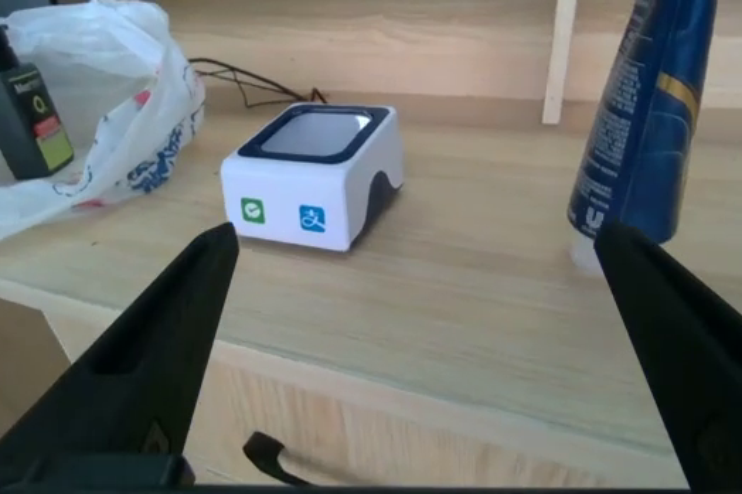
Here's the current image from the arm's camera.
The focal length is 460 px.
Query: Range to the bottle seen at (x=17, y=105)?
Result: 43.4 cm
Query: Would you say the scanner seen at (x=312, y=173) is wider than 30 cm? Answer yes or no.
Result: no
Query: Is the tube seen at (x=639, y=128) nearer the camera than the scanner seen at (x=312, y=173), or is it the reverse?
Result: the tube
